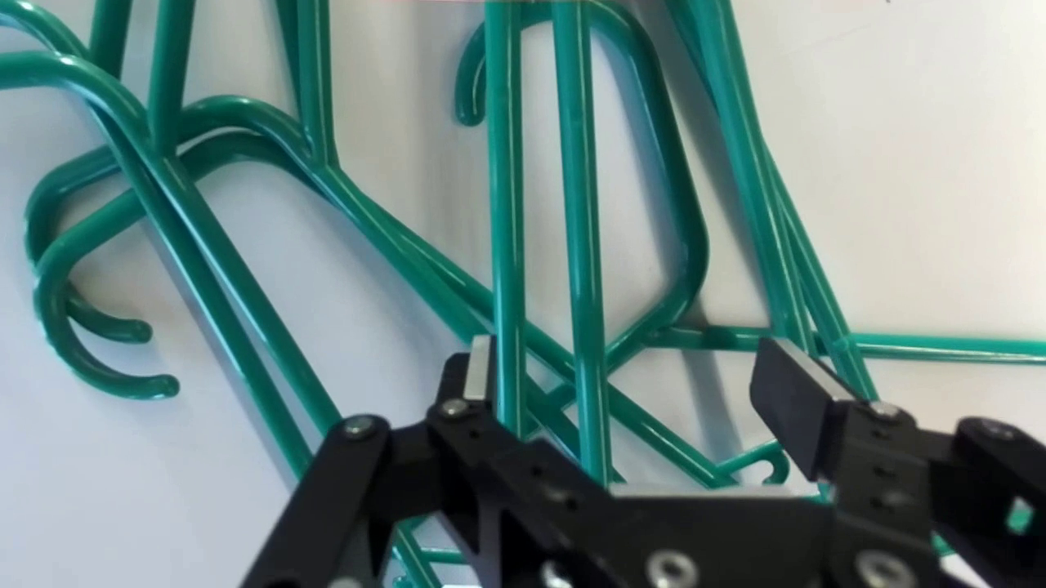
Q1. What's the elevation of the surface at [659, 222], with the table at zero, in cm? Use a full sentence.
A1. Relative to the table, the height of the surface at [659, 222] is 0.0 cm.

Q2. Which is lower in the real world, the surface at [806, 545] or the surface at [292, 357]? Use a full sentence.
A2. The one that's lower is the surface at [292, 357].

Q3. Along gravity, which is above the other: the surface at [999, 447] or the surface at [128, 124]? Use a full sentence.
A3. Of the surface at [999, 447] and the surface at [128, 124], the surface at [999, 447] is higher.

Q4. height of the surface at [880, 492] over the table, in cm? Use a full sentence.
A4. The surface at [880, 492] is 10.6 cm above the table.

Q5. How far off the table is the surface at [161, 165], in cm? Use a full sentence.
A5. Relative to the table, the height of the surface at [161, 165] is 1.9 cm.

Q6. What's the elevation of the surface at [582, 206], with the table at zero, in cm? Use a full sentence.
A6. Relative to the table, the height of the surface at [582, 206] is 2.0 cm.

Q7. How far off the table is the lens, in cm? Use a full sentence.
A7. The lens's height over the table is 18.1 cm.

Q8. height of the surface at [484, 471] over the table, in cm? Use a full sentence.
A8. The surface at [484, 471] is 9.8 cm above the table.

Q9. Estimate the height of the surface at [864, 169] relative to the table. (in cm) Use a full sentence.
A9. Measured up from the table, the surface at [864, 169] is at 0.0 cm.

